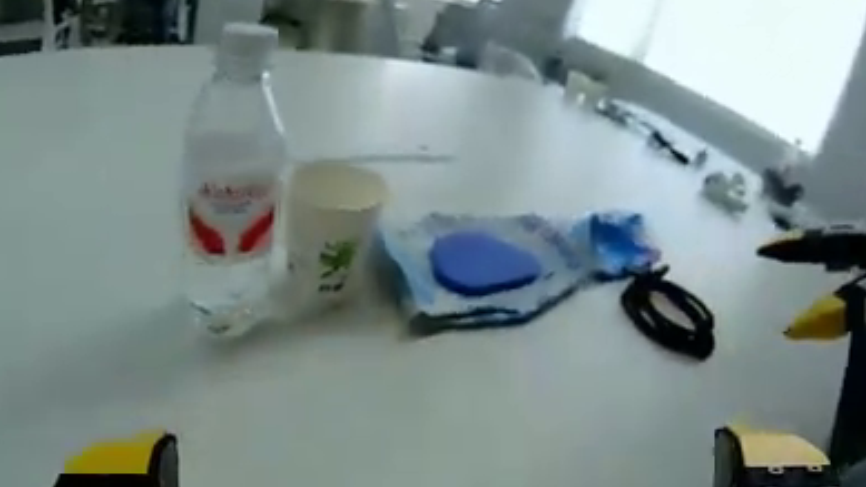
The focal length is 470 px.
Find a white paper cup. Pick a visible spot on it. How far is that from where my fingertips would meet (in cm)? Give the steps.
Where the fingertips would meet: at (421, 421), depth ≈ 12.4 cm
White paper cup: at (323, 247), depth ≈ 28.4 cm
Ahead = object depth − fingertip depth = 28.4 − 12.4 = 16.0 cm
Right of the fingertips ≈ -6.3 cm
Down from the fingertips ≈ -4.5 cm
Straight-line distance = √(ahead² + right² + down²) = √(16.0² + (-6.3)² + (-4.5)²) = 17.8 cm
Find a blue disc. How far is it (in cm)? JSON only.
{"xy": [470, 263], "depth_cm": 38.7}
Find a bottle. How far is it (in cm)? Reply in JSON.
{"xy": [234, 156], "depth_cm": 20.6}
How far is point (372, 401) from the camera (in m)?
0.26
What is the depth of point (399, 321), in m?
0.32
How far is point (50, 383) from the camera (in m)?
0.19
